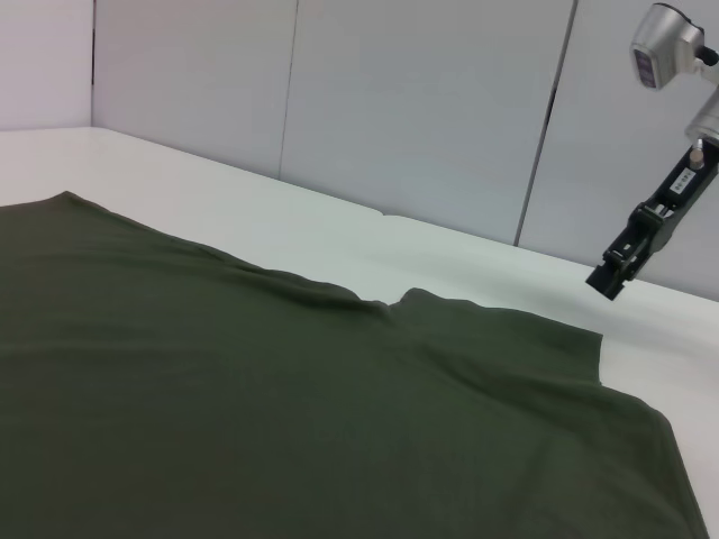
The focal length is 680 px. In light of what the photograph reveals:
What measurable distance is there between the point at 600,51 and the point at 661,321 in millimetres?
326

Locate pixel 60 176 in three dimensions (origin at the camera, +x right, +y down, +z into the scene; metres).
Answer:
(-0.366, -0.123, 0.868)

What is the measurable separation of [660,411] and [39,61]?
1.000m

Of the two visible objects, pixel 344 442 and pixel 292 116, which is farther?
pixel 292 116

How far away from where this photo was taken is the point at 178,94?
1.103 metres

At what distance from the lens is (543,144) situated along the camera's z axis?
0.866 m

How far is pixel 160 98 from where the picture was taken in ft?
3.669

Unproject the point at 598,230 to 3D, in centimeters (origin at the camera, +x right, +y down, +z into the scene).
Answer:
(30.9, -5.4, 86.2)

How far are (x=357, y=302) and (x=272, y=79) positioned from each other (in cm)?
53.7

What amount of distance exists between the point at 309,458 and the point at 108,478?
10.8 centimetres

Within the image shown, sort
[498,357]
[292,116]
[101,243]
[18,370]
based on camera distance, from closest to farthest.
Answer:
[18,370]
[498,357]
[101,243]
[292,116]

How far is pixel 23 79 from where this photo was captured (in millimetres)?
1052

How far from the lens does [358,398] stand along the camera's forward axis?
1.520 feet

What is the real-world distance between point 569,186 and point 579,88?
120 millimetres

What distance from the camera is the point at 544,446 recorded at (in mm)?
441

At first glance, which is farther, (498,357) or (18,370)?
(498,357)

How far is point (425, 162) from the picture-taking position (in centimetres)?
94.4

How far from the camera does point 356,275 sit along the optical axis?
0.699 m

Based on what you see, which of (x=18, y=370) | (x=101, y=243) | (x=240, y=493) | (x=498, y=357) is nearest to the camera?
(x=240, y=493)

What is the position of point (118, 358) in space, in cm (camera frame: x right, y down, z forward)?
(-15.7, 5.7, 46.5)

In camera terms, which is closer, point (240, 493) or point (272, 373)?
point (240, 493)

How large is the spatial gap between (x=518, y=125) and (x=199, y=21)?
20.27 inches

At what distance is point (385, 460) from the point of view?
40.0cm
